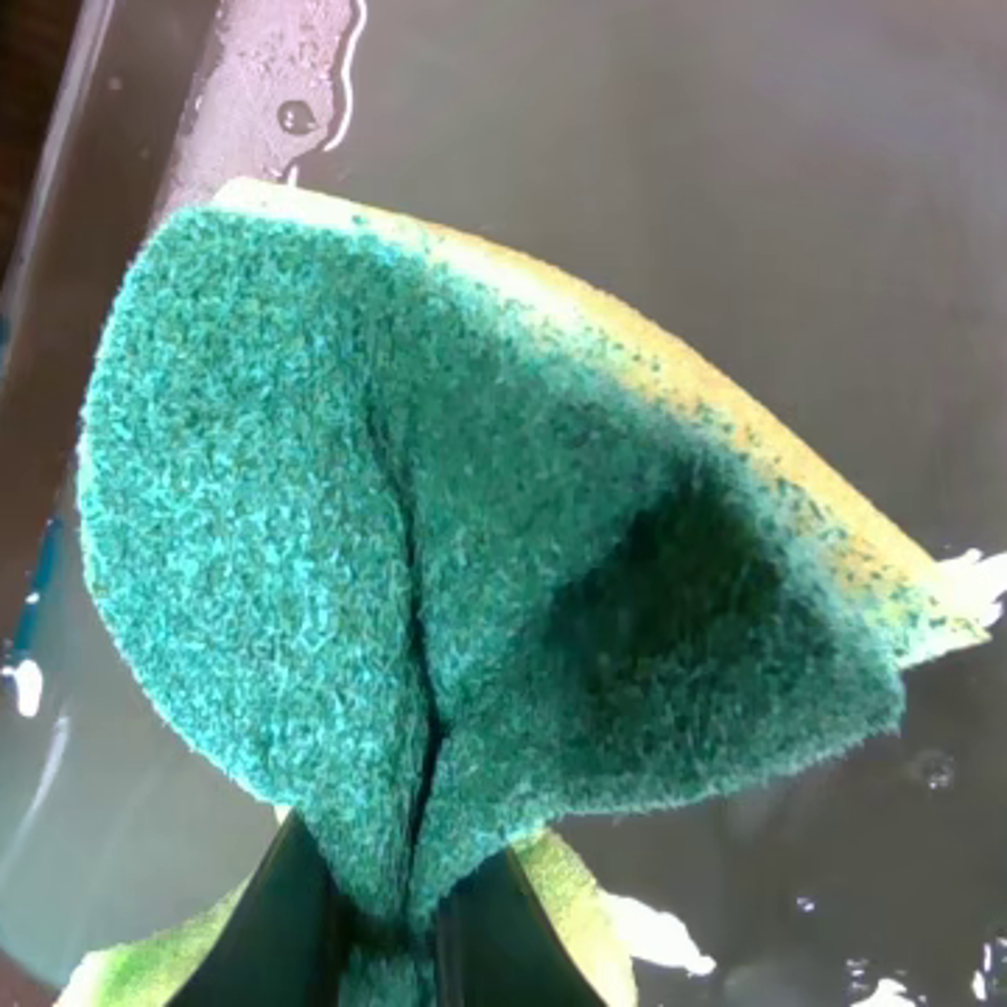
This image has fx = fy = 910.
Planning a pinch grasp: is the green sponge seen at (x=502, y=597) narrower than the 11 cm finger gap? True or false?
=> true
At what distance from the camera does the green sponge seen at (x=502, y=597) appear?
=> Close to 8.0 cm.
